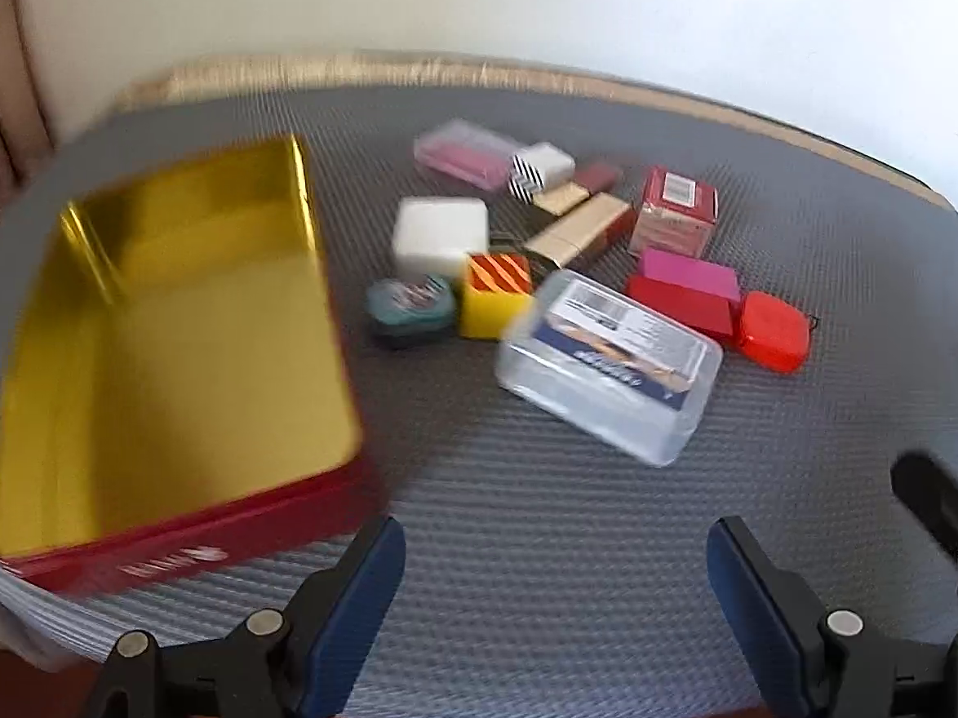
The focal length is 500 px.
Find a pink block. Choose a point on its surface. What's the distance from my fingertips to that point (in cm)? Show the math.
Where the fingertips would meet: pixel (551, 511), depth ≈ 13.1 cm
Pink block: pixel (665, 267), depth ≈ 30.2 cm
Forward = object depth - fingertip depth = 30.2 - 13.1 = 17.1 cm
Right of the fingertips ≈ 7.1 cm
Down from the fingertips ≈ -10.6 cm
Distance = √(forward² + right² + down²) = √(17.1² + 7.1² + (-10.6)²) = 21.3 cm
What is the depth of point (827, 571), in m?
0.215
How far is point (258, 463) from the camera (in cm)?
20.0
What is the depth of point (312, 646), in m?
0.064
